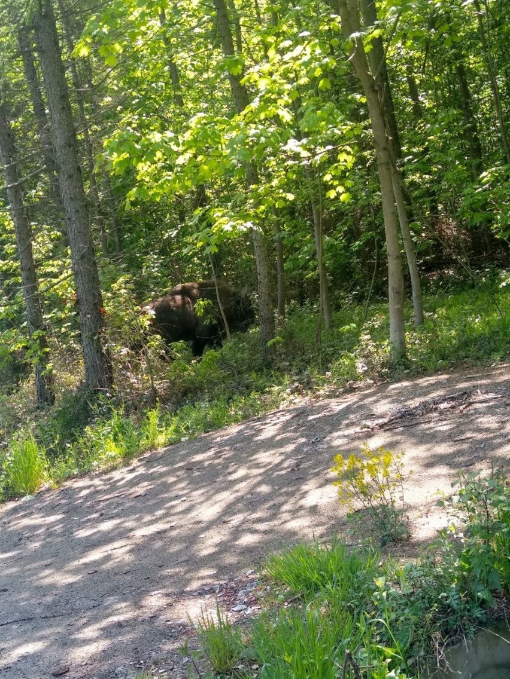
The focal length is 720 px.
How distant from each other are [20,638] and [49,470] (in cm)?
610

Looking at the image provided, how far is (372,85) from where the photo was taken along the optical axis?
10141mm

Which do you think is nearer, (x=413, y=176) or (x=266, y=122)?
(x=266, y=122)

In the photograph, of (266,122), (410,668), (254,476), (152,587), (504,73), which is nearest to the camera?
(410,668)

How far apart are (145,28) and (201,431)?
8313 mm

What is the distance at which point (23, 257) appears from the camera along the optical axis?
15.5 m

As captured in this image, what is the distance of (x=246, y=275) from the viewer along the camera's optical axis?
17094mm

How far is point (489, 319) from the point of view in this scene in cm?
1105

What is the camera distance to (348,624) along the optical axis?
3762mm

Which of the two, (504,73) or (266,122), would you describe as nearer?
(266,122)

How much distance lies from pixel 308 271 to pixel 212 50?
555 cm

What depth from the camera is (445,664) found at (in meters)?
3.74

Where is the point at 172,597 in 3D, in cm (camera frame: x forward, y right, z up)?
(522, -60, -186)

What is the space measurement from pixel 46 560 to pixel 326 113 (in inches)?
232

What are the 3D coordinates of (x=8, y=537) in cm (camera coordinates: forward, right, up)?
(856, -292, -234)

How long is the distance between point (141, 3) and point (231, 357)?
6792mm

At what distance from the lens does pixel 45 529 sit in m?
8.44

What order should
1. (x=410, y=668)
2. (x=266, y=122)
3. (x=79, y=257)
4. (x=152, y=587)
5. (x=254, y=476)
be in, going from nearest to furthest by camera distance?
(x=410, y=668), (x=152, y=587), (x=254, y=476), (x=266, y=122), (x=79, y=257)

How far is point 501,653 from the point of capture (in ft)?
12.7

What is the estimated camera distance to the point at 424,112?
1777cm

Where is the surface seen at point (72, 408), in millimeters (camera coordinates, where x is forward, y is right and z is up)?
(13547, -3424, -1295)

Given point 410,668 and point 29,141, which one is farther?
point 29,141

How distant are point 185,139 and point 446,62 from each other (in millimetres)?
9933
